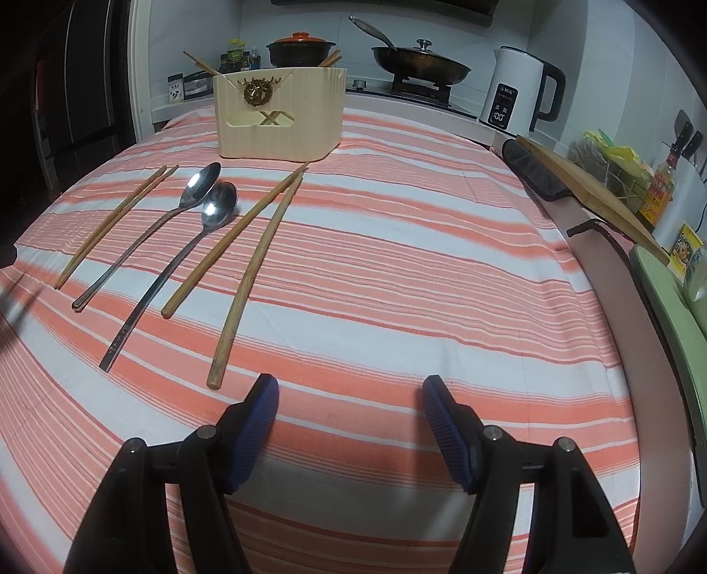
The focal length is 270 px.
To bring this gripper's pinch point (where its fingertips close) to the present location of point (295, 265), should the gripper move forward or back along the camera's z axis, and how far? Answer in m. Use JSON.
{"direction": "forward", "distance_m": 0.051}

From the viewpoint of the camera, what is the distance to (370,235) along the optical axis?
0.688ft

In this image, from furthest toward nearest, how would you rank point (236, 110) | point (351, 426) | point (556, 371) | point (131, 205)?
point (236, 110) > point (131, 205) > point (556, 371) > point (351, 426)

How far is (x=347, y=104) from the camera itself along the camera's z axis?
518mm

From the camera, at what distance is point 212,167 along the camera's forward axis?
234 mm

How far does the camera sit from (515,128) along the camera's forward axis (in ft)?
1.494

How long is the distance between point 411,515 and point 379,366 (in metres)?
0.077

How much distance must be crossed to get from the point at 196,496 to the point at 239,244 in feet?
0.579

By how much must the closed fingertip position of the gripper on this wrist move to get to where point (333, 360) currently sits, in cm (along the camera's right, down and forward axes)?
(-0.9, -0.8, 0.8)

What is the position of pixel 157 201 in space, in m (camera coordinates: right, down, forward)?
(-0.214, -0.116, 0.232)

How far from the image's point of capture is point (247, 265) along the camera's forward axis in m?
0.176

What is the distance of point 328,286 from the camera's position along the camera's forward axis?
0.559 ft

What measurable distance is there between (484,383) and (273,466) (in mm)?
116

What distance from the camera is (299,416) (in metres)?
0.116

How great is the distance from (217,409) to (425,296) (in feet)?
0.456

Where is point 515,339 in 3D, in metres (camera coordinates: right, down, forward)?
(0.110, 0.022, 0.153)

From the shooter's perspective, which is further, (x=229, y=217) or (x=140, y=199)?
(x=140, y=199)

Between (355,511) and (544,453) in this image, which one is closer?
(544,453)

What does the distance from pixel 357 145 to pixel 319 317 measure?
32.2 centimetres

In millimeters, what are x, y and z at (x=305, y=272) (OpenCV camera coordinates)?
(-29, -22, 176)

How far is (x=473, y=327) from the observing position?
158mm

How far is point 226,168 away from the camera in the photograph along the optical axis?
0.287m

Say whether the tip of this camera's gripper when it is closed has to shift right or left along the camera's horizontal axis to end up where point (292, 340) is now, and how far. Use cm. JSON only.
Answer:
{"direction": "left", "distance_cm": 3.1}

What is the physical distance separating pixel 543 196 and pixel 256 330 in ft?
1.249

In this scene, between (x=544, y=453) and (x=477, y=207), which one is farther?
(x=477, y=207)

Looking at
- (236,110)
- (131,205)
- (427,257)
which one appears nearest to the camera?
(427,257)

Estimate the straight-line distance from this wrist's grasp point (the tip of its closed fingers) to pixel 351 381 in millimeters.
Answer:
2
